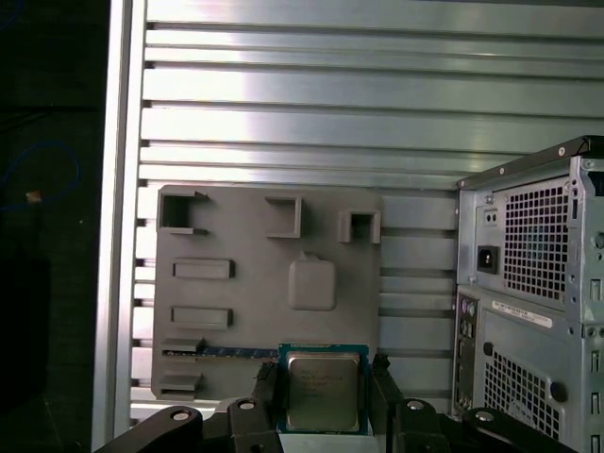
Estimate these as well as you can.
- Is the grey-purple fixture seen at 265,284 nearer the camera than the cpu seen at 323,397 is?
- No
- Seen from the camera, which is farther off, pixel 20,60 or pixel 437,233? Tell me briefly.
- My answer is pixel 20,60.
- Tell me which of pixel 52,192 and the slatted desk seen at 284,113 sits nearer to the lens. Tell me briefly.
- Pretty sure it's the slatted desk seen at 284,113.
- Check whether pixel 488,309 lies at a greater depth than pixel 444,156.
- No
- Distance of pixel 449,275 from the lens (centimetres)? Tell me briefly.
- Roughly 37.1 cm.
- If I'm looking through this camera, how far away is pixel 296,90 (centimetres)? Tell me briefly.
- I'd estimate 37.5 cm.
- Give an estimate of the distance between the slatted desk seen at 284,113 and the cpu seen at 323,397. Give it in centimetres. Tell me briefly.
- Roughly 29.2 cm.
